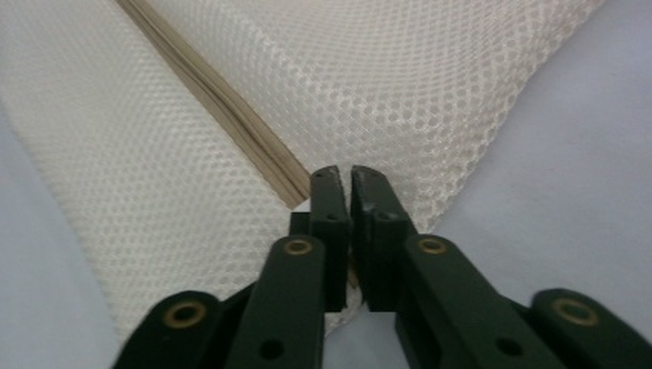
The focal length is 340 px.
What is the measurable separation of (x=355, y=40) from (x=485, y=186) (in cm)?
7.3

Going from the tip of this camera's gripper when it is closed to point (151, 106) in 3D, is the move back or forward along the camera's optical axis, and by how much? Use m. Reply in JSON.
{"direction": "forward", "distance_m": 0.034}

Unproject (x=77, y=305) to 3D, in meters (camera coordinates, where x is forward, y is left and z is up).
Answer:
(0.117, 0.087, -0.043)

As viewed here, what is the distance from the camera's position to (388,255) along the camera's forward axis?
74 mm

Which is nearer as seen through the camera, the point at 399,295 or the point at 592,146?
the point at 399,295

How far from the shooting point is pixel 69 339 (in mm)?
122

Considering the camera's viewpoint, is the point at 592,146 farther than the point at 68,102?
No

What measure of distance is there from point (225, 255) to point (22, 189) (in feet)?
0.41

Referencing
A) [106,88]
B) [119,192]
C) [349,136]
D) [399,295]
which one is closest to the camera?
[399,295]

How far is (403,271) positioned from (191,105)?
0.372ft

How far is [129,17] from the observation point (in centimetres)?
18.4

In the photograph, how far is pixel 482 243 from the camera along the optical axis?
10.6 centimetres

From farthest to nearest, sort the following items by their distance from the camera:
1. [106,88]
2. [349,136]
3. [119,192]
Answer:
[106,88] > [119,192] > [349,136]

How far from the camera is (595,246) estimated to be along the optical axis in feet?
0.33

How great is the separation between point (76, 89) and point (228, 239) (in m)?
0.14

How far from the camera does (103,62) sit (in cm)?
17.3

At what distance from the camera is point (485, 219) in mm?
109

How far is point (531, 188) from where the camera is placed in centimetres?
10.9

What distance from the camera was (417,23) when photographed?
0.13 metres

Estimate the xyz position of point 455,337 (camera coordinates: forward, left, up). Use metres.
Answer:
(0.048, -0.019, -0.022)

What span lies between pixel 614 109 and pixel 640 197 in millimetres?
32

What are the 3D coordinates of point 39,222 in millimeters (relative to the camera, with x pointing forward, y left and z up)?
(138, 119, -16)

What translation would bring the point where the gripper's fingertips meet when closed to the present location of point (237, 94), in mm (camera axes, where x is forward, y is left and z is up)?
(22, 44, 43)

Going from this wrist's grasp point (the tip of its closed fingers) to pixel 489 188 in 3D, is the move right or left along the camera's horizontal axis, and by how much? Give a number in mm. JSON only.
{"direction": "right", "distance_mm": 46}

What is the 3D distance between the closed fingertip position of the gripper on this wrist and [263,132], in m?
0.04

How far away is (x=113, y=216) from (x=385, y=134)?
101 millimetres

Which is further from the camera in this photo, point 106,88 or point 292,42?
point 106,88
